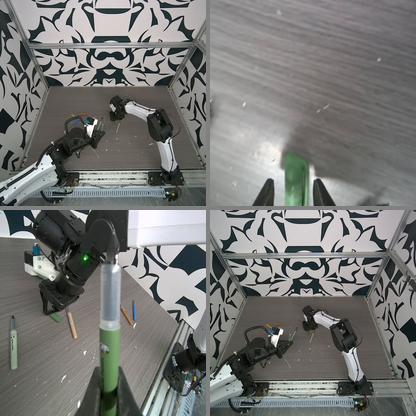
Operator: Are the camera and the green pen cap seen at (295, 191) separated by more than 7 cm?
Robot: yes
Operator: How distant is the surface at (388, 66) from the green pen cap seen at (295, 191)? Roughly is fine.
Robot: about 10 cm
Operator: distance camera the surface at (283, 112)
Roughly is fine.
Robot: about 10 cm
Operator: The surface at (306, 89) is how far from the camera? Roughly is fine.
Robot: about 9 cm
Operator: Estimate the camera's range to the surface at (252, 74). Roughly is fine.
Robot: about 9 cm
